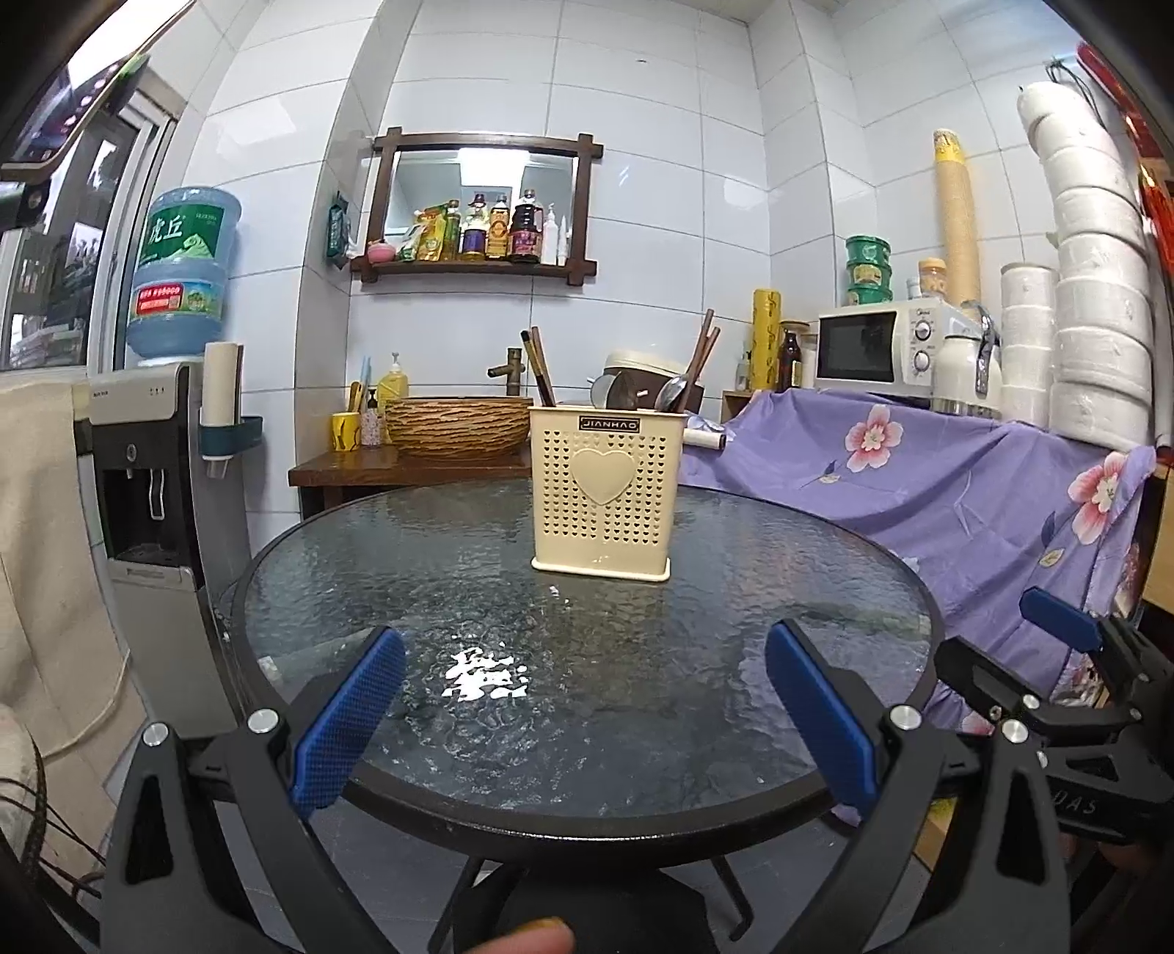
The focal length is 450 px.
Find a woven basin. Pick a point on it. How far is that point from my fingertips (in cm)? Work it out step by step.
Where the fingertips would meet: pixel (585, 613), depth ≈ 13.1 cm
Woven basin: pixel (459, 426), depth ≈ 97.5 cm
Forward = object depth - fingertip depth = 97.5 - 13.1 = 84.4 cm
Right of the fingertips ≈ -28.4 cm
Down from the fingertips ≈ -19.1 cm
Distance = √(forward² + right² + down²) = √(84.4² + (-28.4)² + (-19.1)²) = 91.1 cm
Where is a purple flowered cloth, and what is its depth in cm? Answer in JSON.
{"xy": [954, 485], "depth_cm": 61.7}
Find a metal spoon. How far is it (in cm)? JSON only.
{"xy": [670, 393], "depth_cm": 43.7}
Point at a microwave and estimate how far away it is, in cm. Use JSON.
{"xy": [881, 346], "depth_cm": 92.5}
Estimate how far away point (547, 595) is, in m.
0.39
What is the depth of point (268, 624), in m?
0.28
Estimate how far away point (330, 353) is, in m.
1.10
